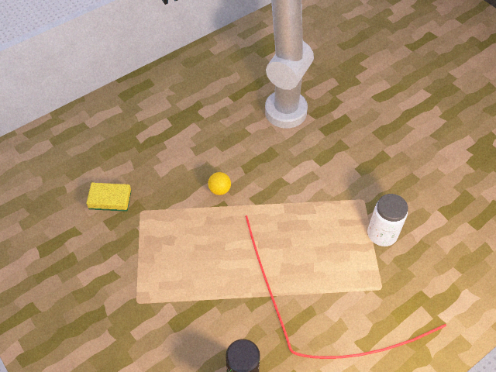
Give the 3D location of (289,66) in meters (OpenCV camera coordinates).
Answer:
(0.100, -0.288, 1.458)

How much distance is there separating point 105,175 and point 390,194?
71.2 centimetres

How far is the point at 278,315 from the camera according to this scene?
1.334 metres

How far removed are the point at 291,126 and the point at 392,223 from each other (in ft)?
1.396

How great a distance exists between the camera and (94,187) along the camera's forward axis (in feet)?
4.899

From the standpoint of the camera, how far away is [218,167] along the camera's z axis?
5.135 feet

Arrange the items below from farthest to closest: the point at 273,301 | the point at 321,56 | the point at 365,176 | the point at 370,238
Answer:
the point at 321,56 > the point at 365,176 > the point at 370,238 > the point at 273,301

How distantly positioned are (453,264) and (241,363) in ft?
1.890

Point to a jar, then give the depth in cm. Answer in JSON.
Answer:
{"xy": [387, 219], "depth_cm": 134.3}

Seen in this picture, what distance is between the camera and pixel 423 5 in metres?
1.926

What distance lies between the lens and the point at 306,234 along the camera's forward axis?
1456mm

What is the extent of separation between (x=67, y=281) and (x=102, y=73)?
2.011ft

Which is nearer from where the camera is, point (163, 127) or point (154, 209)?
point (154, 209)

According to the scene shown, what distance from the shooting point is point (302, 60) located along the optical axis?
4.874 ft

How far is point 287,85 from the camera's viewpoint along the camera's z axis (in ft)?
4.950

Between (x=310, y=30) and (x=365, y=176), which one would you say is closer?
(x=365, y=176)

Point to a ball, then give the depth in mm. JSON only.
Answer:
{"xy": [219, 183], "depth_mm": 1475}

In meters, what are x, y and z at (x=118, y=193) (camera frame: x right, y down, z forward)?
(-0.315, 0.018, 1.485)

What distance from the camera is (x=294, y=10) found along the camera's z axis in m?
1.357
